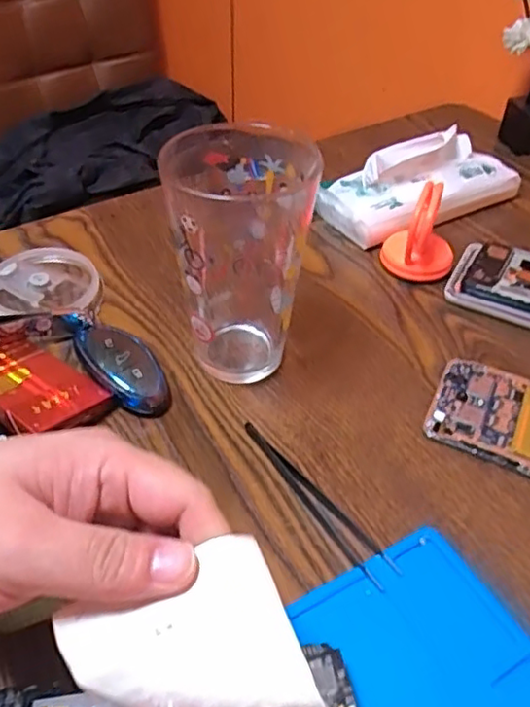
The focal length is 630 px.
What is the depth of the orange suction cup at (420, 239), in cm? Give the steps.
Opposite edges: (429, 180), (429, 283)
True span across the view ≈ 7.8 cm
Span in the image = 283 − 180 = 103 px
Distance from the camera = focal length × true span ÷ span in the image = 630 × 7.8 ÷ 103 = 47.7 cm
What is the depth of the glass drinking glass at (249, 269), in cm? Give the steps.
Opposite edges: (240, 123), (240, 384)
True span across the view ≈ 16.0 cm
Span in the image = 384 − 123 = 261 px
Distance from the camera = focal length × true span ÷ span in the image = 630 × 16.0 ÷ 261 = 38.6 cm
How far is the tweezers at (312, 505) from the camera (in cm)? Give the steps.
Opposite edges: (245, 423), (396, 573)
True span across the view ≈ 11.5 cm
Span in the image = √((396 − 245)² + (573 − 423)²) = 213 px
Distance from the camera = focal length × true span ÷ span in the image = 630 × 11.5 ÷ 213 = 34.0 cm
